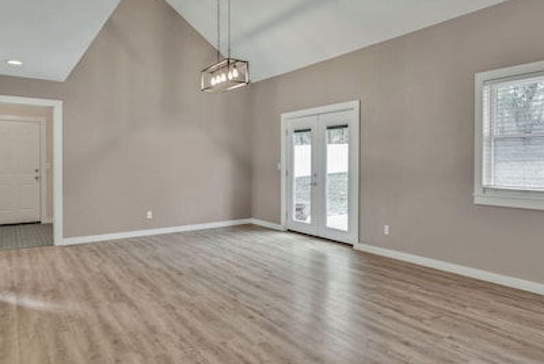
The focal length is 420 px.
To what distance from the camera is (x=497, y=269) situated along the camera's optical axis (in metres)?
4.05

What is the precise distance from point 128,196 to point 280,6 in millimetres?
3892

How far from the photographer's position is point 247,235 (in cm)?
711

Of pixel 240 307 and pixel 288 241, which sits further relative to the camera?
pixel 288 241

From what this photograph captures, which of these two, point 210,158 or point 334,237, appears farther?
point 210,158

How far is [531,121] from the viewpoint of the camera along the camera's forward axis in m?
3.72

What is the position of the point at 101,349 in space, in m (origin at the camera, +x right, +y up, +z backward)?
(-1.13, -1.13, -3.04)

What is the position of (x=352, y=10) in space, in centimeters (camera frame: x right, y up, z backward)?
(103, 218, -512)

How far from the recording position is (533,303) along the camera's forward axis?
346 cm

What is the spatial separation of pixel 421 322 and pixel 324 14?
13.4ft

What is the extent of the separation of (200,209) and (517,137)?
554cm

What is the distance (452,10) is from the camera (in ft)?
14.1

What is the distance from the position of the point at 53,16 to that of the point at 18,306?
2.56m

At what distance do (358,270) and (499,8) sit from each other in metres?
3.18

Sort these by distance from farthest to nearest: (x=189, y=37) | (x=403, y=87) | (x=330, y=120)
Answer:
(x=189, y=37) → (x=330, y=120) → (x=403, y=87)

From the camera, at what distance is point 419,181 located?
191 inches

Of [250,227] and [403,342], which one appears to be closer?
[403,342]

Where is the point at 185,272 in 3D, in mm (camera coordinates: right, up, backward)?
(-950, -1015, -4942)

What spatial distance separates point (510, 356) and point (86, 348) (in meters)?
2.83

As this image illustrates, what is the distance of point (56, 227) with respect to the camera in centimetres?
669

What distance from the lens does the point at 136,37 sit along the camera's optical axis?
717cm

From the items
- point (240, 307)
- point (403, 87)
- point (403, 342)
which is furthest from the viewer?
point (403, 87)

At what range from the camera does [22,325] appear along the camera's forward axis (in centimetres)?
357
